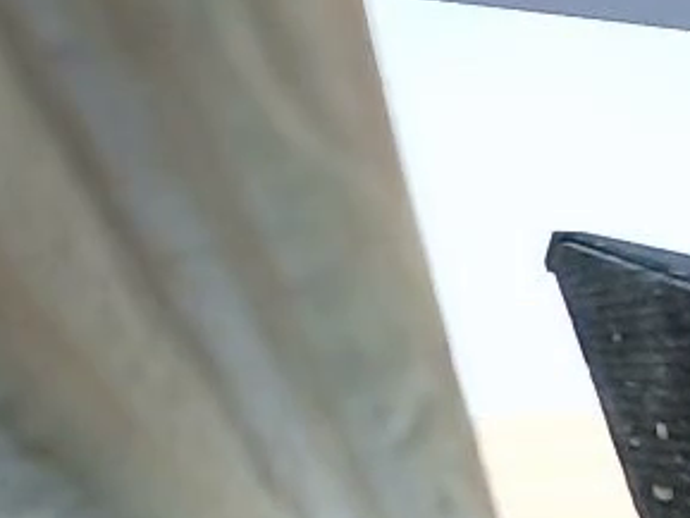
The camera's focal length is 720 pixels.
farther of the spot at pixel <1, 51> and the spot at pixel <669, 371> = spot at pixel <669, 371>
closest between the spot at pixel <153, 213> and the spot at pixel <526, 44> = spot at pixel <153, 213>
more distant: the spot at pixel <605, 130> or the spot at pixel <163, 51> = spot at pixel <605, 130>
